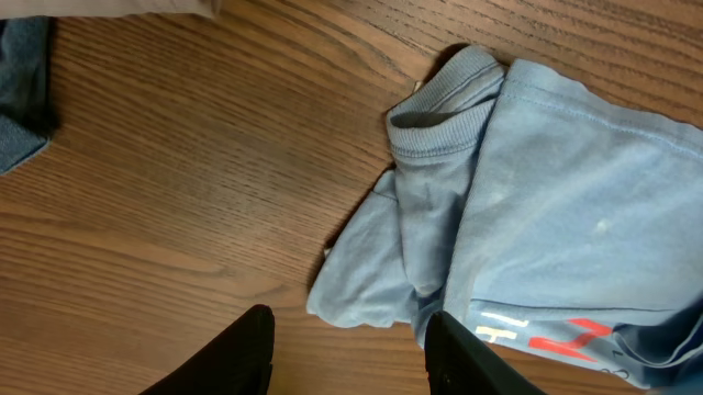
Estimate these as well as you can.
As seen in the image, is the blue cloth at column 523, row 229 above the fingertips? Yes.
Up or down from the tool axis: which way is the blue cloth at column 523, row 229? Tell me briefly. It's down.
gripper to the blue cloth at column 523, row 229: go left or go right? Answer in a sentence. In this image, the blue cloth at column 523, row 229 sits on the gripper's right.
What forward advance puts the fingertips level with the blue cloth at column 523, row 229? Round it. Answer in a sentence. Depth-wise, along the approach, the blue cloth at column 523, row 229 lies in front of the fingers by 10 cm.
